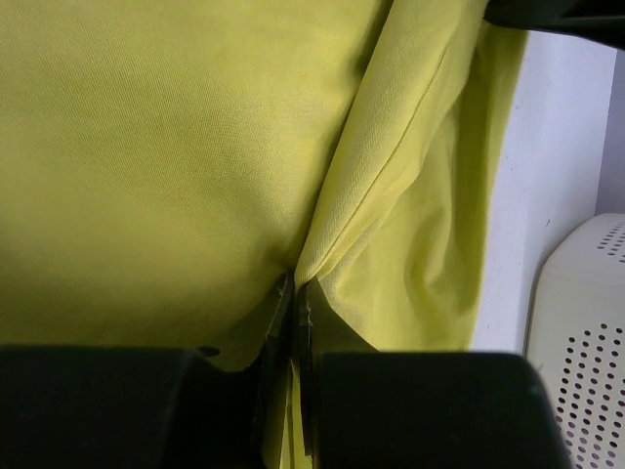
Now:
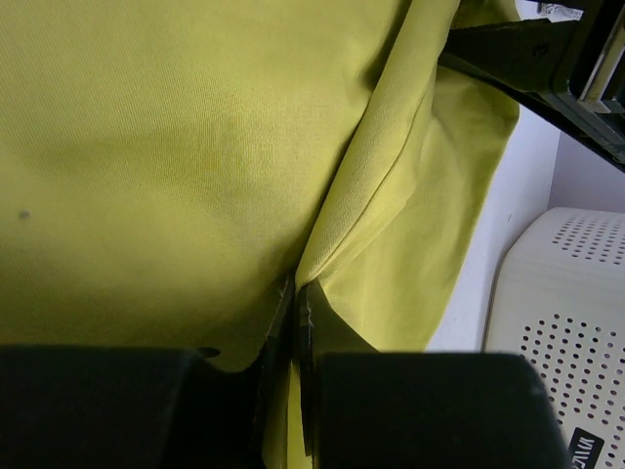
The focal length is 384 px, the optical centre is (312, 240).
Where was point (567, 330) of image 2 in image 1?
[617, 342]
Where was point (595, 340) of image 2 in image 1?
out of view
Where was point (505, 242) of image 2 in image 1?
[544, 249]
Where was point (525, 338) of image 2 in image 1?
[570, 350]
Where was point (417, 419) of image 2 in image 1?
on the gripper
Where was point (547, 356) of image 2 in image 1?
[595, 370]
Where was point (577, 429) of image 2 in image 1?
on the gripper
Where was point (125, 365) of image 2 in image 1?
on the gripper
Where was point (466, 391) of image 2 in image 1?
on the gripper
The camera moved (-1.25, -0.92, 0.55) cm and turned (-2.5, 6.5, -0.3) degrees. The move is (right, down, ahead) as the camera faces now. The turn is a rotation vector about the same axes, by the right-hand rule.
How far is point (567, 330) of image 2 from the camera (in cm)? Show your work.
In image 1: (617, 342)
Lens distortion: small
With the camera's turn undone = (617, 342) rotated by (2.5, -6.5, 0.3) degrees = (549, 319)
Shift in x = 549 − 567 = -18 px
Pixels from centre = 549 − 312 = 237 px
Depth = (focal length × move right − pixels from centre × move ahead) ÷ shift = (384 × (-1.25) − 237 × 0.55) ÷ (-18) = (-480 − 130.35) ÷ (-18) = -610.35 ÷ (-18) = 33.9 cm
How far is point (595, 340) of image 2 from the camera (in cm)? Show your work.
In image 1: out of view, so can't triangulate
Estimated depth ≈ 32.2 cm
